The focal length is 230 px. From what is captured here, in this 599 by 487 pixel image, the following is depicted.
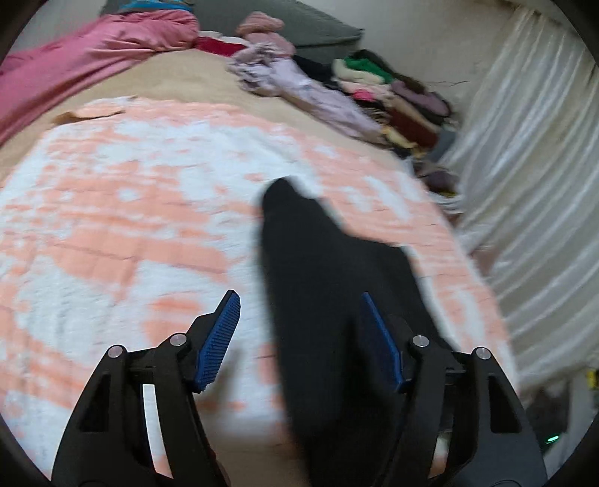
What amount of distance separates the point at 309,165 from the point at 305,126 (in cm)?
23.6

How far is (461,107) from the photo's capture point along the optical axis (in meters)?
1.387

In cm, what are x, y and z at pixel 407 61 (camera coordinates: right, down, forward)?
(106.2, -174.1, 158.9)

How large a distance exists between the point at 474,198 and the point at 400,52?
60.42 inches

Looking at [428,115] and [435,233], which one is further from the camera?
[428,115]

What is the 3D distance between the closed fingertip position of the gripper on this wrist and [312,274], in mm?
40

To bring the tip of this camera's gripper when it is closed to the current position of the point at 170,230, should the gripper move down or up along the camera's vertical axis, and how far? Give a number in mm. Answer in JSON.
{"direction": "up", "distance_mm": 42}

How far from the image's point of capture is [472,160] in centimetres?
134.2

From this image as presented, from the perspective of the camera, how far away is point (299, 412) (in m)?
0.115

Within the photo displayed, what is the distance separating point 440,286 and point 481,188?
1.470 meters

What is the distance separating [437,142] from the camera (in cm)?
151.9

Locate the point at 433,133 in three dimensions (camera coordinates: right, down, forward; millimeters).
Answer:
(1069, -832, 1474)

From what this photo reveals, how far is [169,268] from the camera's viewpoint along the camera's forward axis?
0.171 m

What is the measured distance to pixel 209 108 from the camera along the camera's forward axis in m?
0.394

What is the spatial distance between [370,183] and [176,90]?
0.532 meters

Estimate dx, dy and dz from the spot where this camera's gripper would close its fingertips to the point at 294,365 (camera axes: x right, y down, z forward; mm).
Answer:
(-3, 48, 4)

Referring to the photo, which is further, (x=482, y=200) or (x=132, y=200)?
(x=482, y=200)

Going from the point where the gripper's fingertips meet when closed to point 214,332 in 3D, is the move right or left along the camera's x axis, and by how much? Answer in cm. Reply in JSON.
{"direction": "left", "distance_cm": 3.2}

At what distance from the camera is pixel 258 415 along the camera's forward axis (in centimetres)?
13.0

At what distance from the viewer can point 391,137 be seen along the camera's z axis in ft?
4.745

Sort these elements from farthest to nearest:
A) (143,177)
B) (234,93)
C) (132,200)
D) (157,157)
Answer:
(234,93) > (157,157) > (143,177) > (132,200)

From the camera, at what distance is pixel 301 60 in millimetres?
1301

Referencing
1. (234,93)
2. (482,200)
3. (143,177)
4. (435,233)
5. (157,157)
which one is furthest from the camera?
(482,200)

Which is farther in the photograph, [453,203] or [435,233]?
[453,203]

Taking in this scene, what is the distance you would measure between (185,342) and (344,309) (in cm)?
10.8

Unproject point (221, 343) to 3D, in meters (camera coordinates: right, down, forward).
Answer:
(-0.032, 0.044, 0.084)

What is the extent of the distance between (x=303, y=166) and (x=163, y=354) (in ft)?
1.198
